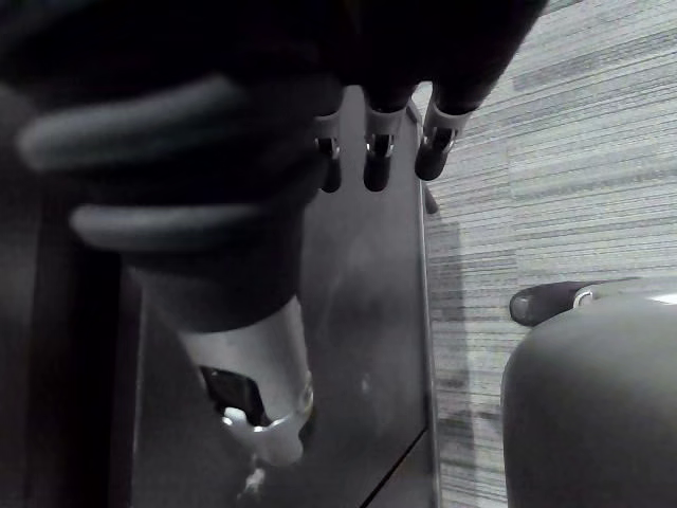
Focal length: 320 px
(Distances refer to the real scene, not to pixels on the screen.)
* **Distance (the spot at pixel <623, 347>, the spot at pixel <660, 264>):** 49.9cm
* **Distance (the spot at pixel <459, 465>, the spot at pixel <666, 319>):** 55.6cm
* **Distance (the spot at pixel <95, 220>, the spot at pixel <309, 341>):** 16.2cm
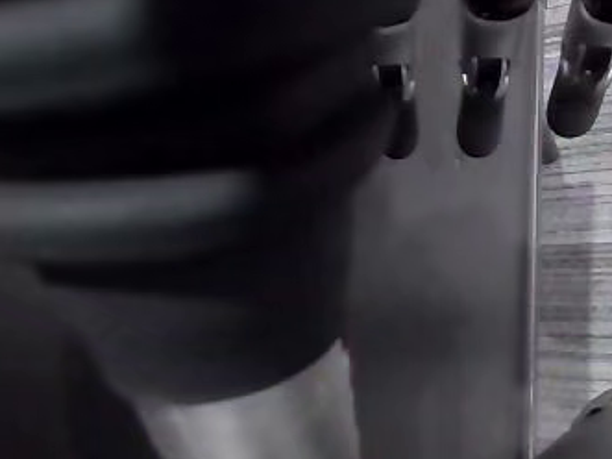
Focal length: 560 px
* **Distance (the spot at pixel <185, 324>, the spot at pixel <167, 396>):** 1.0cm
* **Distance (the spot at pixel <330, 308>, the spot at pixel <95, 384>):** 7.2cm
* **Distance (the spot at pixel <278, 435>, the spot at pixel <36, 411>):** 6.2cm
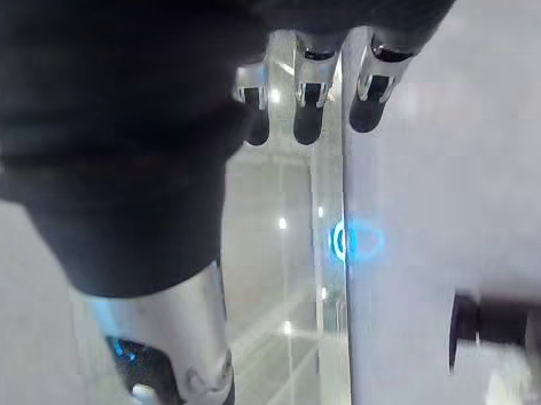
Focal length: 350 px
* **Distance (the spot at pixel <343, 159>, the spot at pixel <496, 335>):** 26.4cm
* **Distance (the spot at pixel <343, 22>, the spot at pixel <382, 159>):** 38.7cm
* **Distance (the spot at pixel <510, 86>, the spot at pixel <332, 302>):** 31.7cm
